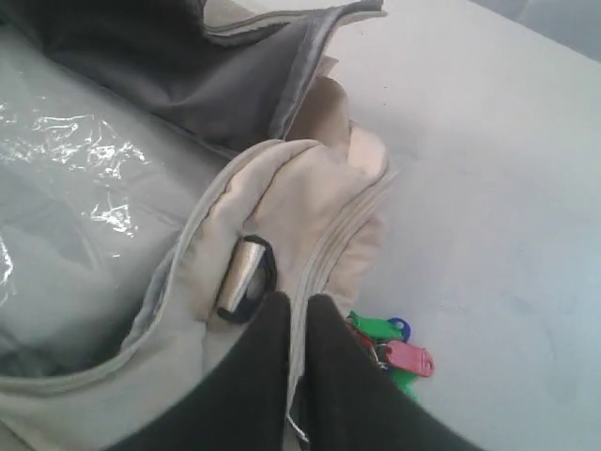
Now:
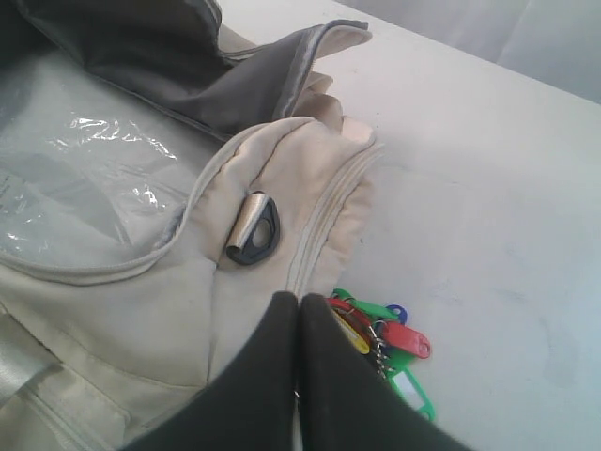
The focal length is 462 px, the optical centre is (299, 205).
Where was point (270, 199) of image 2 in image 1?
[266, 246]
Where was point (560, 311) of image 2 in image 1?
[568, 320]
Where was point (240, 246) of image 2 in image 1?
[233, 310]
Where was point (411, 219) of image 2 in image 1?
[418, 217]
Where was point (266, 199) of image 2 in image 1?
[261, 252]
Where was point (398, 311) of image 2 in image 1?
[401, 325]
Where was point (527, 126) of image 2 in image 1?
[547, 103]
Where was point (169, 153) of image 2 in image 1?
[151, 163]
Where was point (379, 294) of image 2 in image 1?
[381, 305]
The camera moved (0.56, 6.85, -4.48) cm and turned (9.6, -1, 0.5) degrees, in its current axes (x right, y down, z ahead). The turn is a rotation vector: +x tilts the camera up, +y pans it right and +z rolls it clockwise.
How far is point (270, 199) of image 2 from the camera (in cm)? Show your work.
In image 1: (266, 246)
Lens distortion: small
Without the rotation = (266, 246) rotated by (-9.6, 1, -0.5) degrees = (274, 326)
Parallax in y = 326 - 199 = 127 px
Pixels from centre = 326 - 205 = 121 px
Depth = (focal length · move down - pixels from centre · move ahead) / parallax = (462 · 6.85 - 121 · (-4.48)) / 127 = (3164.7 - (-542.08)) / 127 = 3706.78 / 127 = 29.2 cm
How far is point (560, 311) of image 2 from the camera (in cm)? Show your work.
In image 1: (568, 320)
Lens distortion: small
Without the rotation = (568, 320) rotated by (-9.6, 1, -0.5) degrees = (597, 406)
Parallax in y = 406 - 311 = 95 px
Pixels from centre = 406 - 205 = 201 px
Depth = (focal length · move down - pixels from centre · move ahead) / parallax = (462 · 6.85 - 201 · (-4.48)) / 95 = (3164.7 - (-900.48)) / 95 = 4065.18 / 95 = 42.8 cm
